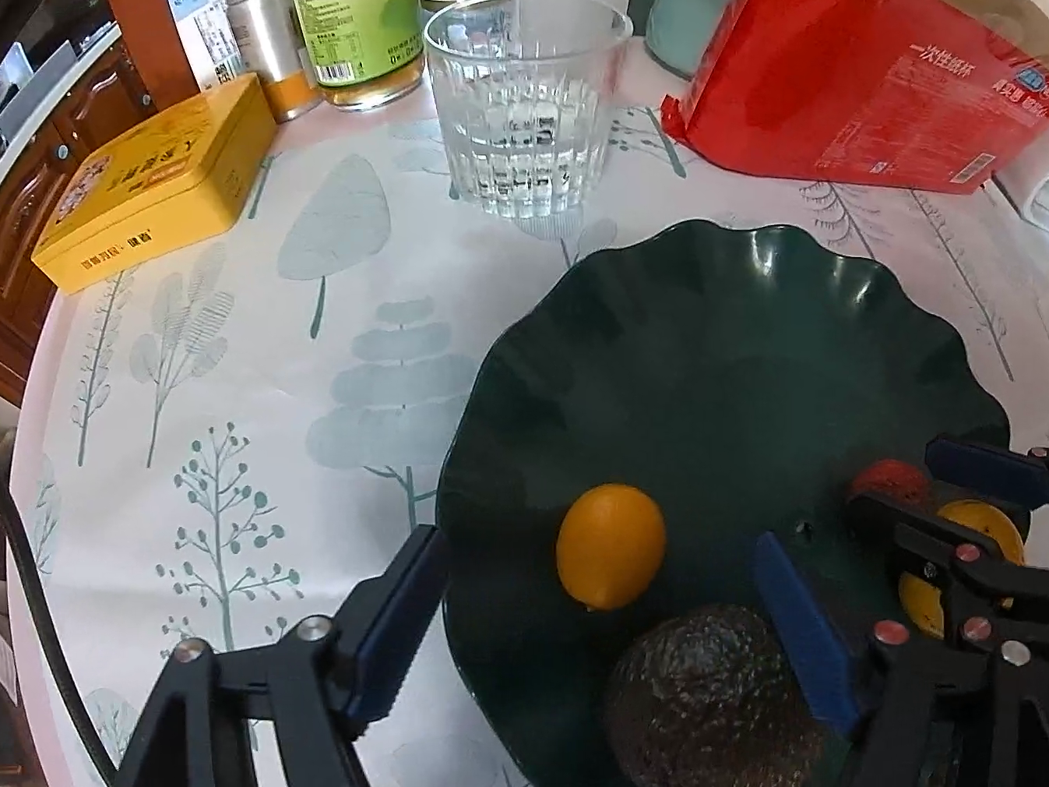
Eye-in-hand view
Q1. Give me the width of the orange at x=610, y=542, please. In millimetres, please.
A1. approx. 31 millimetres

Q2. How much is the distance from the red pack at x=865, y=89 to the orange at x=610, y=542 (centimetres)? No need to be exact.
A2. approx. 23 centimetres

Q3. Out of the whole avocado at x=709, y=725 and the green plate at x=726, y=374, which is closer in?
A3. the whole avocado

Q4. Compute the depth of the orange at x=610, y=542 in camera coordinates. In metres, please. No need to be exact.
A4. approx. 0.13 metres

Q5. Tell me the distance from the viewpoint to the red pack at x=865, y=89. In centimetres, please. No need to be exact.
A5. approx. 16 centimetres

